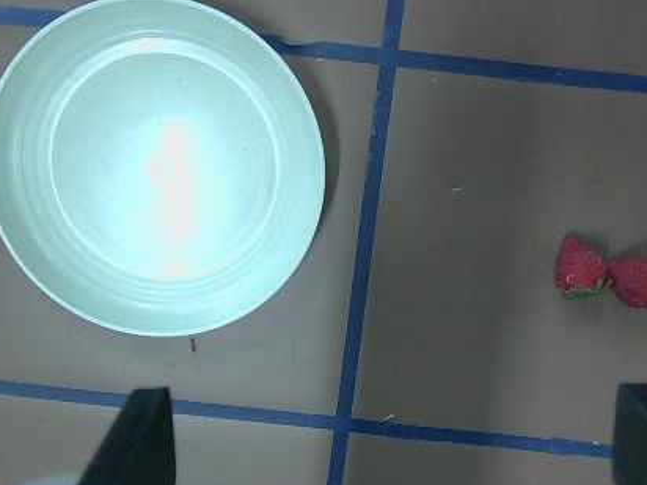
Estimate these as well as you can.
Q1. To drag the red strawberry located at (580, 277) away from the centre of the photo, which way should it be pulled, left or right?
A1. Right.

Q2. Suppose you stand behind the camera facing the same way. Which shoulder, right or left, is the red strawberry located at (580, 277) farther from?
A2. Left.

